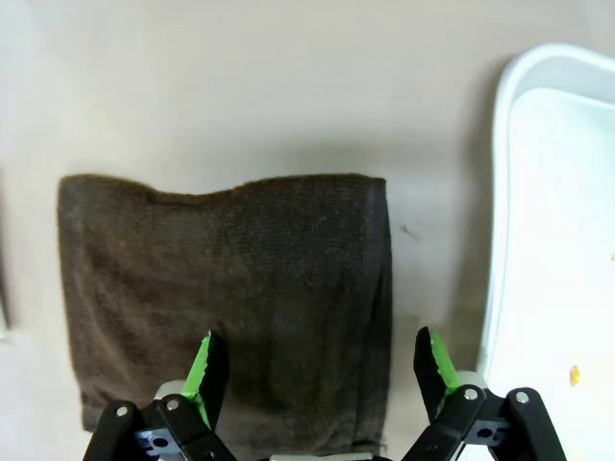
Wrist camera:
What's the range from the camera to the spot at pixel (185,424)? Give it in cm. 8.6 cm
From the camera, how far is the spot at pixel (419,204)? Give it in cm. 14.9 cm
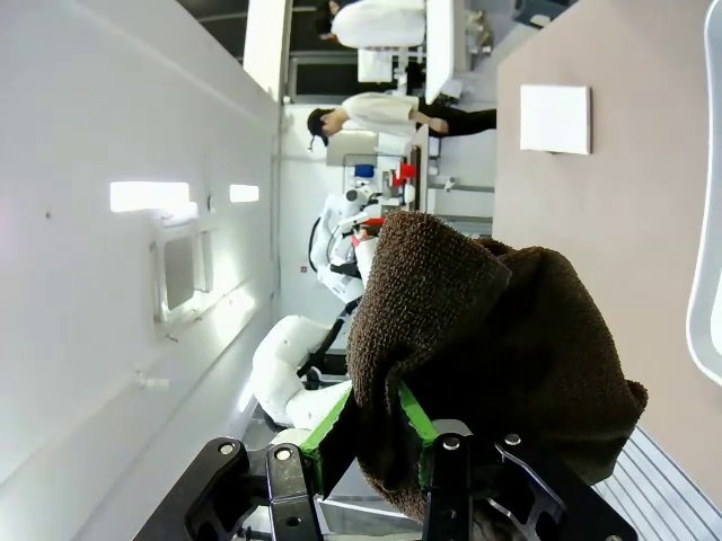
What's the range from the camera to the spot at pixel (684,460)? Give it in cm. 30.7 cm
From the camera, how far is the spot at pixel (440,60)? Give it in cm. 166.9 cm
